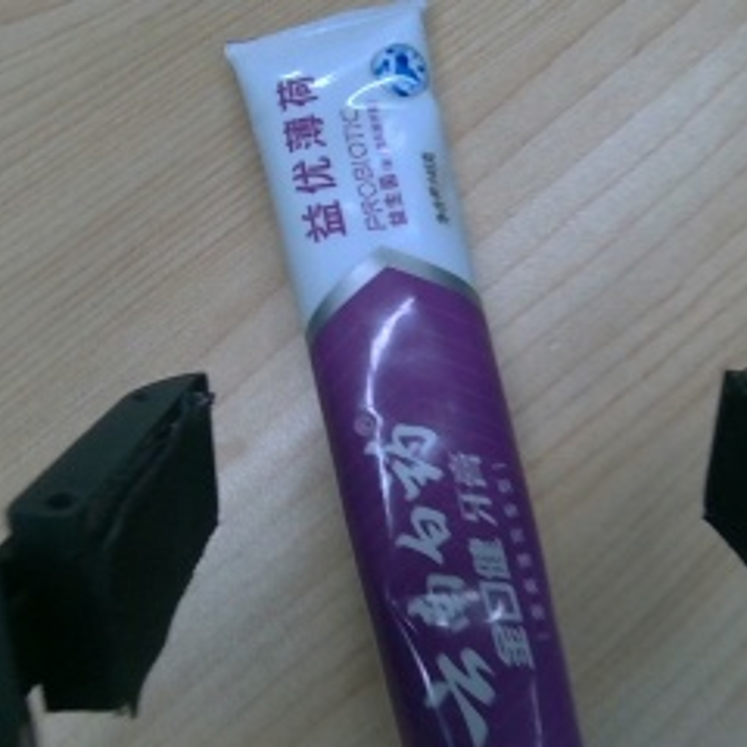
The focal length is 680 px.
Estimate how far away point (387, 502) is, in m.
0.118
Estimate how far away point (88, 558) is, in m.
0.063
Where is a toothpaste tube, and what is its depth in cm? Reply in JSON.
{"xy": [337, 73], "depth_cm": 13.9}
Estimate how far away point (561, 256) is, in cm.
14.5
